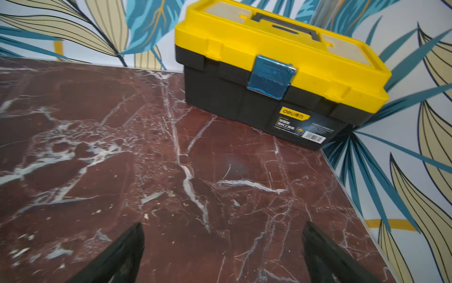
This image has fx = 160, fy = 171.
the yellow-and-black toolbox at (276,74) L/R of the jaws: right
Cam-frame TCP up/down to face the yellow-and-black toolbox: up
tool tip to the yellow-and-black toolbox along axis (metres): 0.21
